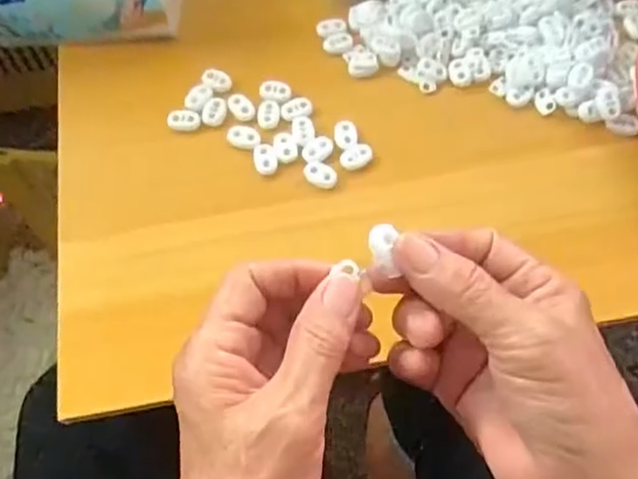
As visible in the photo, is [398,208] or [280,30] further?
[280,30]

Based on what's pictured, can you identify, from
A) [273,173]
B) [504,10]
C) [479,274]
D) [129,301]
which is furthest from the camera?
[504,10]

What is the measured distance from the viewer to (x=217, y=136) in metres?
0.43

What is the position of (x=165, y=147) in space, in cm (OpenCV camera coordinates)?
(-10.3, -6.2, 42.0)

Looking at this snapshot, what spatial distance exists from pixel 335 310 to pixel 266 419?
0.05 meters

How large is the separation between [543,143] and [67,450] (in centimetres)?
40.4

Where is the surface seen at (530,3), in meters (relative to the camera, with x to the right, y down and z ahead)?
(0.153, -0.171, 0.453)

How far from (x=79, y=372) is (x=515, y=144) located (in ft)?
1.05

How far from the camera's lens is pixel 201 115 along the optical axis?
43.0 cm

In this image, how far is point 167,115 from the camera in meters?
0.43

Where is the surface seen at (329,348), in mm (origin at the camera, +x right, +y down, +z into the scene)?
(4, 41, 234)

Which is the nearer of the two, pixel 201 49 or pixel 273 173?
pixel 273 173

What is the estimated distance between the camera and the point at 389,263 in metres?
0.26

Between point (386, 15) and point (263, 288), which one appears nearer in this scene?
point (263, 288)

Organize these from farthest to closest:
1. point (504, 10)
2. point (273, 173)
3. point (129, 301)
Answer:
point (504, 10)
point (273, 173)
point (129, 301)

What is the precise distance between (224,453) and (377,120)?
27.9cm

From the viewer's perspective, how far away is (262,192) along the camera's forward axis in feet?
1.34

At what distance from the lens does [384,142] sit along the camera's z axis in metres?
0.43

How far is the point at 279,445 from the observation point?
21.6 centimetres

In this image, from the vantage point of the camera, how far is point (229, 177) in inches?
16.29

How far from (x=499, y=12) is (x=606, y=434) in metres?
0.33

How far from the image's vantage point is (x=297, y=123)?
429 millimetres
